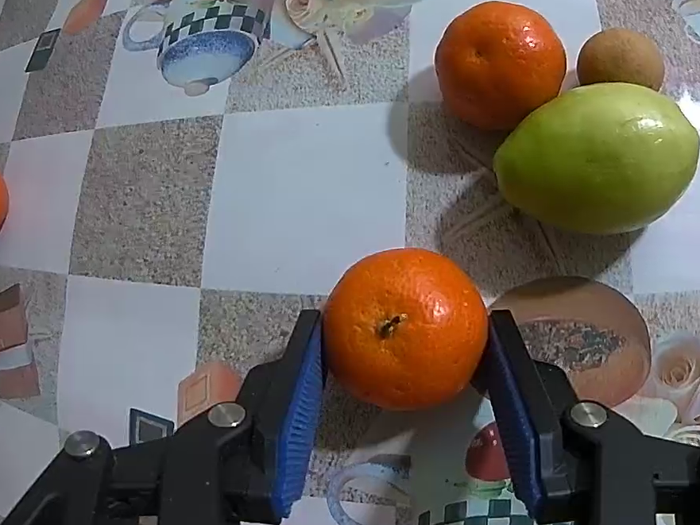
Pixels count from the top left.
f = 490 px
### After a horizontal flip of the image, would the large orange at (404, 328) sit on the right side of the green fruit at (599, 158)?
Yes

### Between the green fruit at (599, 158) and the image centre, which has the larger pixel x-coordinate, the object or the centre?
The object

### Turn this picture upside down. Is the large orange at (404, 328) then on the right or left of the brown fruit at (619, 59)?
Right

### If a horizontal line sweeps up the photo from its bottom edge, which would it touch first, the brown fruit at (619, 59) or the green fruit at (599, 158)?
The green fruit

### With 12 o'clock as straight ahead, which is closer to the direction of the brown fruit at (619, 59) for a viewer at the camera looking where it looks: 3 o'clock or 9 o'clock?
3 o'clock

